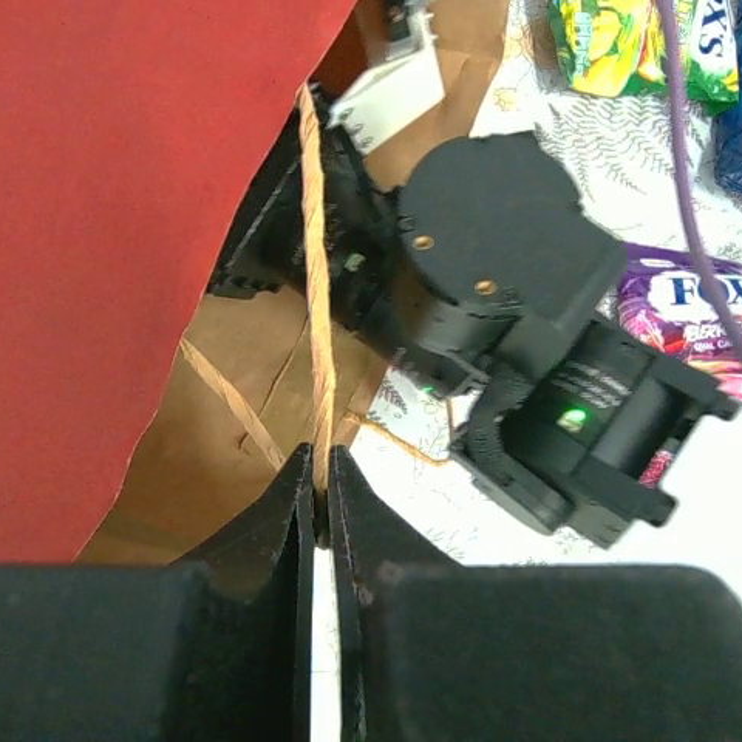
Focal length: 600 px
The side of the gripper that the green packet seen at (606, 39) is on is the right.
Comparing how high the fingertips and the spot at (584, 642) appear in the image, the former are higher.
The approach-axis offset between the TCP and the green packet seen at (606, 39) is 352 millimetres.
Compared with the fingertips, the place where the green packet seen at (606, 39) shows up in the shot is higher.
